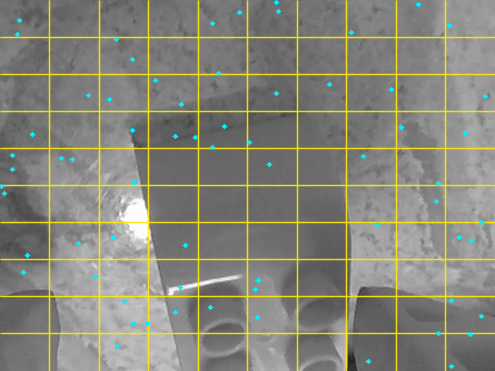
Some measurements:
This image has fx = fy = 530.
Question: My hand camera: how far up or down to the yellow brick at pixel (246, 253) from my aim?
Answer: 0.7 in up.

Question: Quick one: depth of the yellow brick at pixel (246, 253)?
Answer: Roughly 3.2 in.

